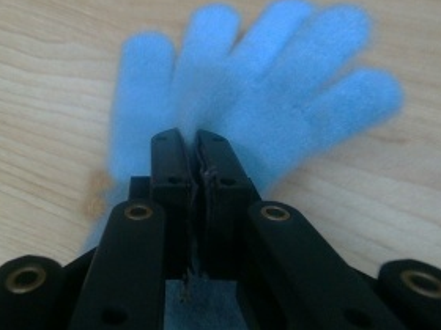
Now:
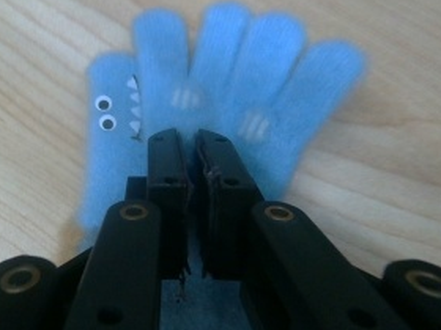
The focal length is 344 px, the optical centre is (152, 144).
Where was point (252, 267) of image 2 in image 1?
on the gripper
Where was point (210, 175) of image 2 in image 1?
on the gripper
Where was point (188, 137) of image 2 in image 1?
moved
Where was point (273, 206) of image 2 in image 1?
on the gripper
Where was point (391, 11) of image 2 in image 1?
out of view
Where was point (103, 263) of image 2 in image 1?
on the gripper
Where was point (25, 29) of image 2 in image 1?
out of view
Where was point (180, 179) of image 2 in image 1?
on the gripper
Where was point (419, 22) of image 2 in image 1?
out of view
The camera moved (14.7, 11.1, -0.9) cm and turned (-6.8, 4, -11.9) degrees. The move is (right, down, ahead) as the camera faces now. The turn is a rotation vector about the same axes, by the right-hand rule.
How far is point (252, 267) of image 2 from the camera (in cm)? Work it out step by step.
Same point in image 1: it moves with the camera, so can't triangulate
Depth ~ 7.3 cm
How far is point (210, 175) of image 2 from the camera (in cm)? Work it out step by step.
Same point in image 1: it moves with the camera, so can't triangulate
Depth ~ 8.3 cm
